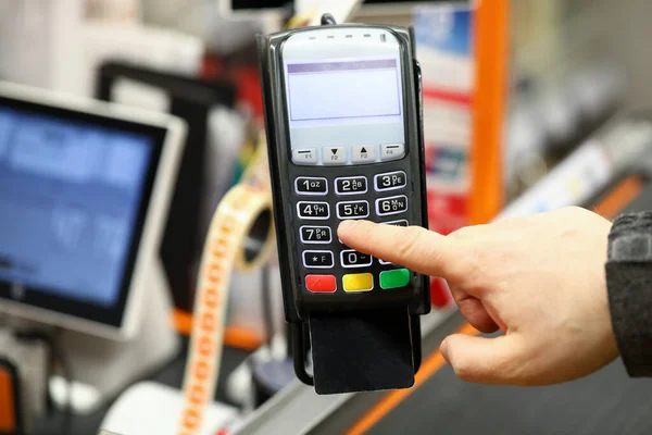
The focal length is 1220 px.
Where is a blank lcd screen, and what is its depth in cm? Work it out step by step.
Location: (343, 90)
Edge pixels: (288, 92), (400, 87)
Apparent span = √((400 - 288)² + (92 - 87)²) = 112 px
Actual span ≈ 6.1 cm
Distance from the camera = focal length × actual span / apparent span = 1220 × 6.1 / 112 = 66.4 cm
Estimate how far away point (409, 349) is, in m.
0.677
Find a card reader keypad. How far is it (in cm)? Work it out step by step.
Location: (349, 206)
Edge pixels: (337, 290), (362, 147)
Apparent span = √((362 - 337)² + (290 - 147)²) = 145 px
Actual span ≈ 7.9 cm
Distance from the camera = focal length × actual span / apparent span = 1220 × 7.9 / 145 = 66.5 cm
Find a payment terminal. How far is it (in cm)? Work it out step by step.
Location: (337, 183)
Edge pixels: (327, 20), (356, 388)
Apparent span = √((356 - 327)² + (388 - 20)²) = 369 px
Actual span ≈ 20.1 cm
Distance from the camera = focal length × actual span / apparent span = 1220 × 20.1 / 369 = 66.5 cm
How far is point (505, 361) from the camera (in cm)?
64.0
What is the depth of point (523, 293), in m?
0.634
